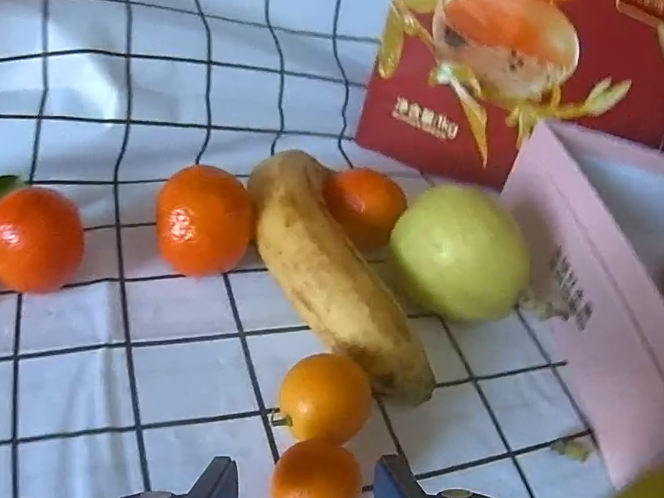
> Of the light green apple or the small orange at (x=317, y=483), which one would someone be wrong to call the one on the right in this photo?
the small orange
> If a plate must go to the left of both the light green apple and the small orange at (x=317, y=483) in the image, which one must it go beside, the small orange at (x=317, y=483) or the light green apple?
the small orange
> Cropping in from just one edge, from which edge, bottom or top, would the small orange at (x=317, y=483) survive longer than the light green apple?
top
